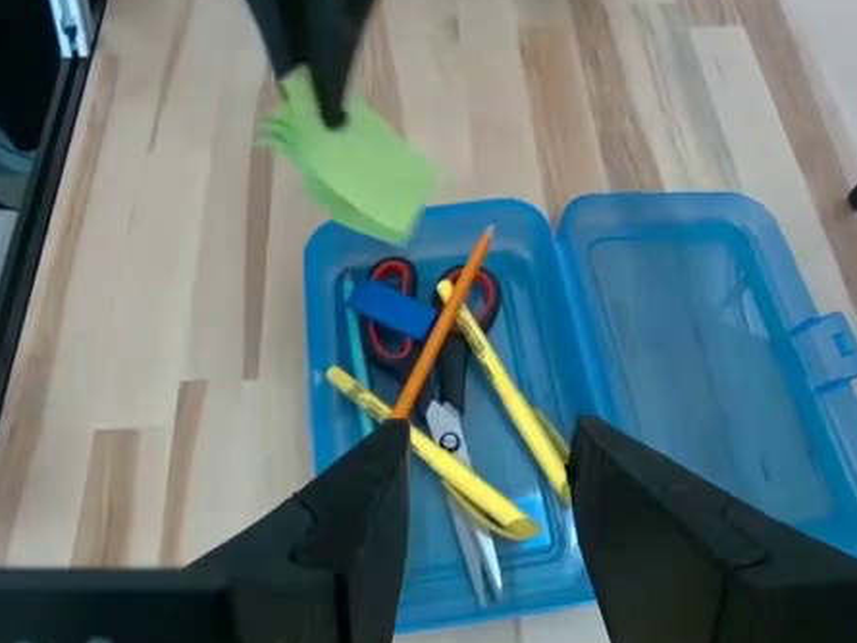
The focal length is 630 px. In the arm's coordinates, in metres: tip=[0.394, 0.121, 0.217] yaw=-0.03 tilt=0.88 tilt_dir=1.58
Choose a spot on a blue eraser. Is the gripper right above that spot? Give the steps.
Blue eraser: at (399, 310)
Where the gripper would land: (478, 599)
Offset right in the picture ≈ -0.040 m
Offset up in the picture ≈ 0.148 m
Picture right, in the arm's axes = (cos(yaw), sin(yaw)) = (cos(-0.03), sin(-0.03)) = (1.000, -0.030)
Picture up, in the arm's axes = (-sin(yaw), cos(yaw)) = (0.030, 1.000)
Move = offset right × picture right + offset up × picture up = -0.040 × (1.000, -0.030) + 0.148 × (0.030, 1.000) = (-0.036, 0.149) m
Goal = tip + move = (0.394, 0.121) + (-0.036, 0.149) = (0.358, 0.270) m
Distance to move = √((-0.036)² + 0.149²) = 0.153 m
Lined up (within 0.02 m)? 0.153 ≥ 0.02, so no
